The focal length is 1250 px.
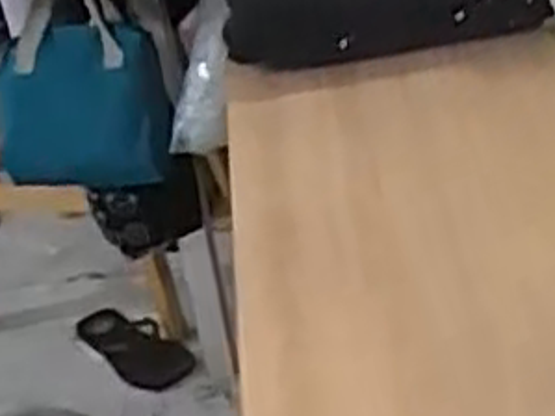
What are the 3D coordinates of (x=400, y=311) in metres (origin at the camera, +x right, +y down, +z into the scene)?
(0.071, 0.060, 0.726)

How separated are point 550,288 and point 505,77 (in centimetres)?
18.3

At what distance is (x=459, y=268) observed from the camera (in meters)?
0.733

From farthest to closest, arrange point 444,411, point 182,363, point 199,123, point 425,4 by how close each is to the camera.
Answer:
point 182,363 → point 199,123 → point 425,4 → point 444,411

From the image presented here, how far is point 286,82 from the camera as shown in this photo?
0.926 m

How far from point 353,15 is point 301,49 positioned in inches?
1.90

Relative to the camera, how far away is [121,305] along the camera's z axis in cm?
201.4

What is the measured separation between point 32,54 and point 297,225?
2.629 feet

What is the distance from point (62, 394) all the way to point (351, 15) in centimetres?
116.9

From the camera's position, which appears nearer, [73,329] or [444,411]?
[444,411]

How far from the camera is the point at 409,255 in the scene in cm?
72.8

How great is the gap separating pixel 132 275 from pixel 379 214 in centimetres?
131.7

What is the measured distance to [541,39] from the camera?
89.7cm

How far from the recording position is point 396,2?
903 mm

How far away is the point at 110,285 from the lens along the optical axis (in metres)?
2.050

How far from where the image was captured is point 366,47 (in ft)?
3.046

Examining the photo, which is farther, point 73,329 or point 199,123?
point 73,329

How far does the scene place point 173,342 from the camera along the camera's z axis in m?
1.904

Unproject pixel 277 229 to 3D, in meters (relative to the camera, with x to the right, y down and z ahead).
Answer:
(0.000, 0.012, 0.721)

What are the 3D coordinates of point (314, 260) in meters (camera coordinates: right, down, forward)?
(0.022, 0.031, 0.725)

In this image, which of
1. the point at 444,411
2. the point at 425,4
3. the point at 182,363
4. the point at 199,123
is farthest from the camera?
the point at 182,363

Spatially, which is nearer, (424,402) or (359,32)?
(424,402)

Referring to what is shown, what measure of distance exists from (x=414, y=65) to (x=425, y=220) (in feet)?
0.672
